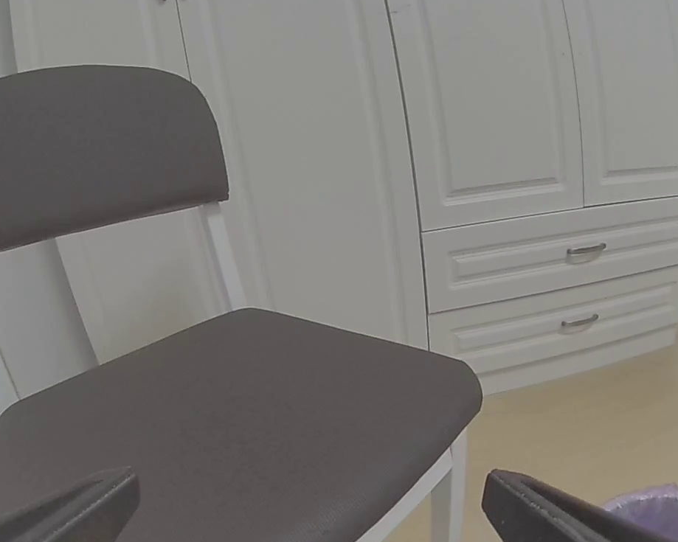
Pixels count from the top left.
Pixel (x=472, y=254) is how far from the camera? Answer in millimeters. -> 802 mm.
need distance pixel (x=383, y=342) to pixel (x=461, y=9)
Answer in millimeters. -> 695 mm.
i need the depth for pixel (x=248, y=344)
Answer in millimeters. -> 406 mm.
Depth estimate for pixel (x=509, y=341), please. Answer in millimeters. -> 876 mm.
